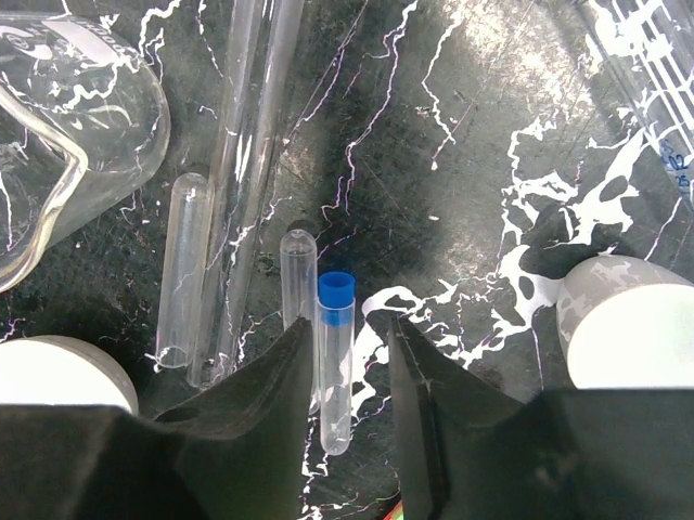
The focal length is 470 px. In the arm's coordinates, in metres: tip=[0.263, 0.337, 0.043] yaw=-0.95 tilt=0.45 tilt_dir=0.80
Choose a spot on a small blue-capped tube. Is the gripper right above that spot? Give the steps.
Small blue-capped tube: at (335, 282)
Where the gripper would land: (337, 298)
Gap right in the picture ≈ -0.001 m
Gap up in the picture ≈ 0.004 m
Picture right, in the arm's axes = (cos(yaw), sin(yaw)) = (cos(-0.95), sin(-0.95)) = (0.582, -0.813)
Picture up, in the arm's axes = (-sin(yaw), cos(yaw)) = (0.813, 0.582)
Move = gap right * picture right + gap up * picture up = -0.001 * (0.582, -0.813) + 0.004 * (0.813, 0.582) = (0.003, 0.003) m
Target = tip + move = (0.263, 0.337) + (0.003, 0.003) = (0.266, 0.340) m
Distance to move = sqrt(0.003^2 + 0.003^2) = 0.004 m
Lined up (within 0.02 m)? 0.004 < 0.02, so yes
